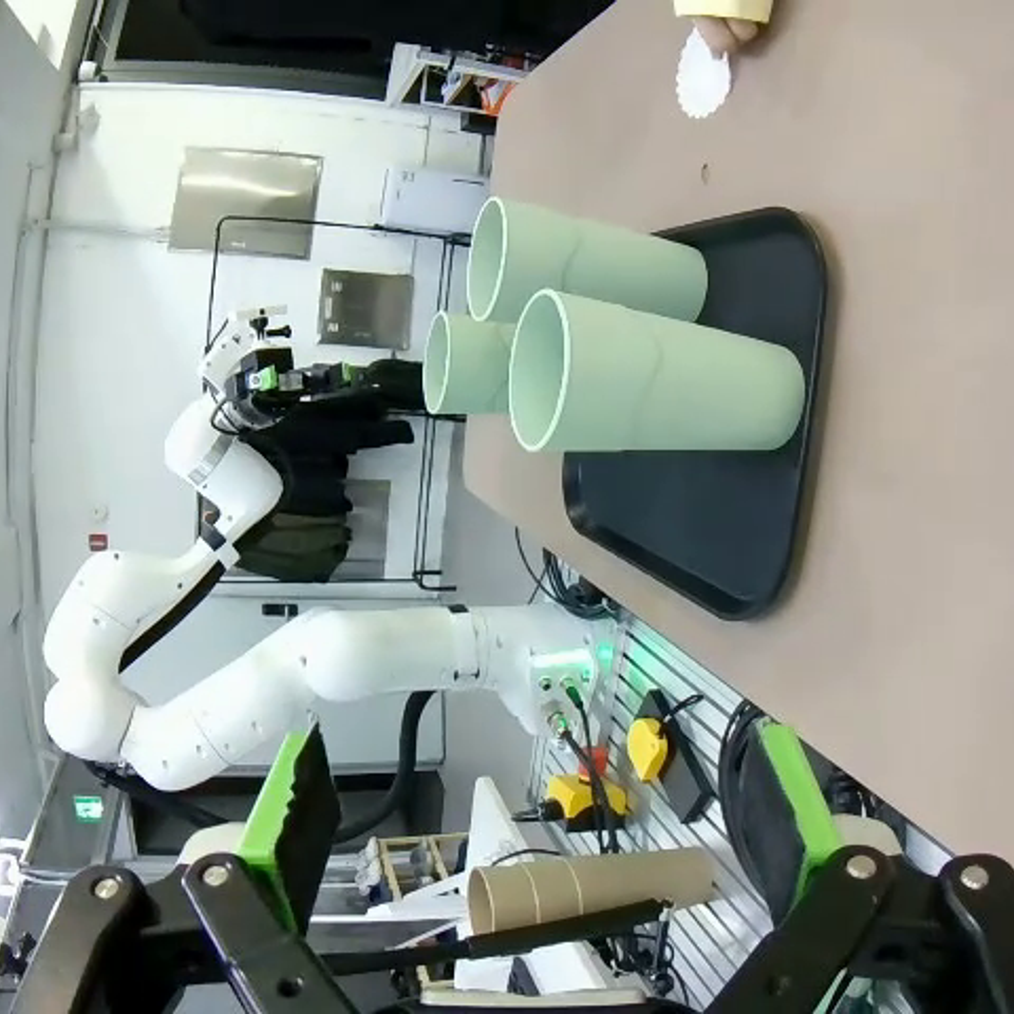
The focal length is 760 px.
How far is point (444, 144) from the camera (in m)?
4.049
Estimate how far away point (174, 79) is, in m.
3.488
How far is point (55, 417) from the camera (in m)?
3.648
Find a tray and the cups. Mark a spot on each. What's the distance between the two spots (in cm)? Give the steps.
Tray: at (770, 486), depth ≈ 46.1 cm
Cups: at (653, 381), depth ≈ 38.3 cm
Offset across the image ≈ 10.1 cm
Depth offset = 46.1 − 38.3 = 7.8 cm
Total distance = √(offset across the image² + depth offset²) = √(10.1² + 7.8²) = 12.8 cm
